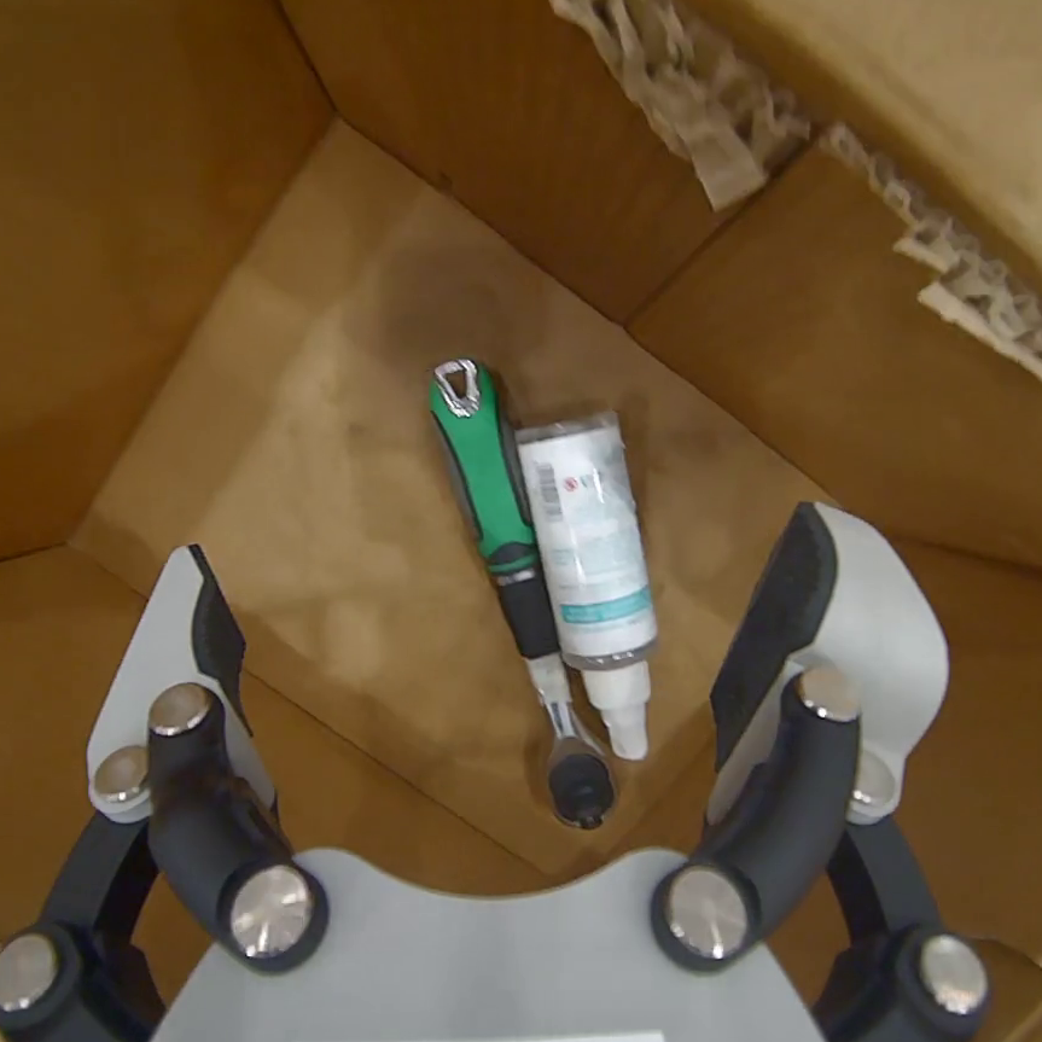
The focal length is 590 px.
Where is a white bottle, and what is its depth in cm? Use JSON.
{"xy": [575, 463], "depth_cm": 20.9}
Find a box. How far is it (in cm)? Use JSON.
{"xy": [151, 170], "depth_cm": 17.2}
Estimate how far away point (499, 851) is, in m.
0.27
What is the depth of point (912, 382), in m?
0.13
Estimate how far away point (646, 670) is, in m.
0.23
